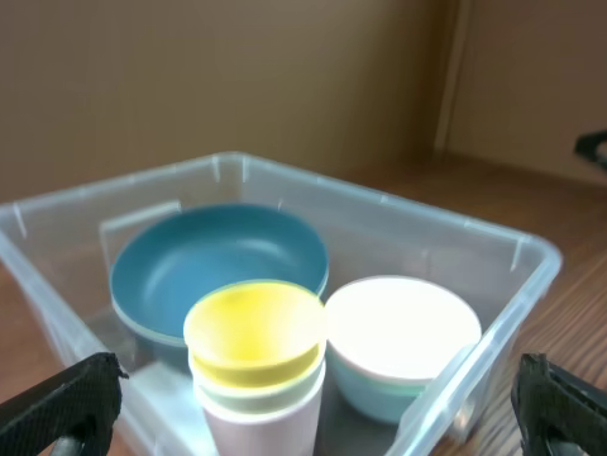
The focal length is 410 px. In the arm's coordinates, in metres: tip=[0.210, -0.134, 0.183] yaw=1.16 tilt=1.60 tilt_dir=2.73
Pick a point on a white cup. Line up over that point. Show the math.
White cup: at (276, 432)
Spot straight below the gripper: below the picture
Gap right in the picture ~ -0.021 m
Gap up in the picture ~ 0.077 m
Picture right, in the arm's axes = (cos(yaw), sin(yaw)) = (cos(1.16), sin(1.16)) = (0.399, 0.917)
Picture up, in the arm's axes = (-sin(yaw), cos(yaw)) = (-0.917, 0.399)
Move = gap right * picture right + gap up * picture up = -0.021 * (0.399, 0.917) + 0.077 * (-0.917, 0.399) = (-0.079, 0.011) m
Target = tip + move = (0.210, -0.134) + (-0.079, 0.011) = (0.131, -0.123) m
Length of the move = sqrt((-0.079)**2 + 0.011**2) = 0.080 m
Already lined up (within 0.02 m)? 0.080 >= 0.02, so no
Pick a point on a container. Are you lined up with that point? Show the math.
Container: at (57, 234)
Spot straight below the gripper: below the picture
Gap right in the picture ~ -0.245 m
Gap up in the picture ~ 0.273 m
Picture right, in the arm's axes = (cos(yaw), sin(yaw)) = (cos(1.16), sin(1.16)) = (0.399, 0.917)
Picture up, in the arm's axes = (-sin(yaw), cos(yaw)) = (-0.917, 0.399)
Move = gap right * picture right + gap up * picture up = -0.245 * (0.399, 0.917) + 0.273 * (-0.917, 0.399) = (-0.348, -0.116) m
Target = tip + move = (0.210, -0.134) + (-0.348, -0.116) = (-0.138, -0.250) m
Length of the move = sqrt((-0.348)**2 + (-0.116)**2) = 0.367 m
Lined up (within 0.02 m)? 0.367 >= 0.02, so no
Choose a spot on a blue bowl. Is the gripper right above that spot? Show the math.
Blue bowl: at (225, 245)
Spot straight below the gripper: below the picture
Gap right in the picture ~ -0.102 m
Gap up in the picture ~ 0.330 m
Picture right, in the arm's axes = (cos(yaw), sin(yaw)) = (cos(1.16), sin(1.16)) = (0.399, 0.917)
Picture up, in the arm's axes = (-sin(yaw), cos(yaw)) = (-0.917, 0.399)
Move = gap right * picture right + gap up * picture up = -0.102 * (0.399, 0.917) + 0.330 * (-0.917, 0.399) = (-0.343, 0.038) m
Target = tip + move = (0.210, -0.134) + (-0.343, 0.038) = (-0.133, -0.096) m
Length of the move = sqrt((-0.343)**2 + 0.038**2) = 0.345 m
Lined up (within 0.02 m)? 0.345 >= 0.02, so no
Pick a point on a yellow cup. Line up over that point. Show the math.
Yellow cup: at (254, 329)
Spot straight below the gripper: below the picture
Gap right in the picture ~ -0.038 m
Gap up in the picture ~ 0.127 m
Picture right, in the arm's axes = (cos(yaw), sin(yaw)) = (cos(1.16), sin(1.16)) = (0.399, 0.917)
Picture up, in the arm's axes = (-sin(yaw), cos(yaw)) = (-0.917, 0.399)
Move = gap right * picture right + gap up * picture up = -0.038 * (0.399, 0.917) + 0.127 * (-0.917, 0.399) = (-0.132, 0.016) m
Target = tip + move = (0.210, -0.134) + (-0.132, 0.016) = (0.078, -0.118) m
Length of the move = sqrt((-0.132)**2 + 0.016**2) = 0.133 m
Already lined up (within 0.02 m)? 0.133 >= 0.02, so no
